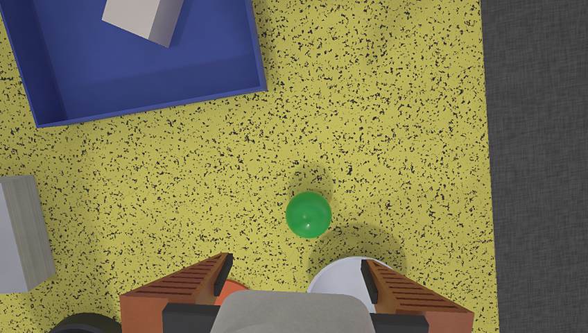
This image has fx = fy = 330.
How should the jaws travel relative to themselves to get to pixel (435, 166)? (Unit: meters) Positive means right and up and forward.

(+0.120, +0.026, +0.128)

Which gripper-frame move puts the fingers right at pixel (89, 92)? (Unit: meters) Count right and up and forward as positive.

(-0.180, +0.090, +0.121)

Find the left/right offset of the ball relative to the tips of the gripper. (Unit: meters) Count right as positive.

+0.008

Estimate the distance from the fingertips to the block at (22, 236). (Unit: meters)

0.258

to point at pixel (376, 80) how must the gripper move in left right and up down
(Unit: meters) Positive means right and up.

(+0.065, +0.100)

